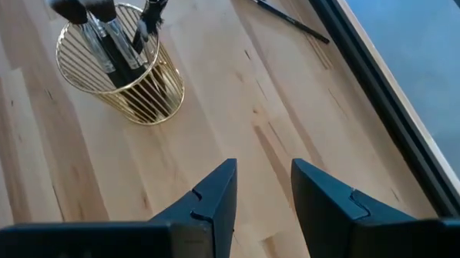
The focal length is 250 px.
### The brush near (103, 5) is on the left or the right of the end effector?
left

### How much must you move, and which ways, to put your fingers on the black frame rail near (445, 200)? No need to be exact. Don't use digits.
twenty centimetres to the right; eleven centimetres down; twelve centimetres forward

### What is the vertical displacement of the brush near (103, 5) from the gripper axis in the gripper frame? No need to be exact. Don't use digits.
seven centimetres up

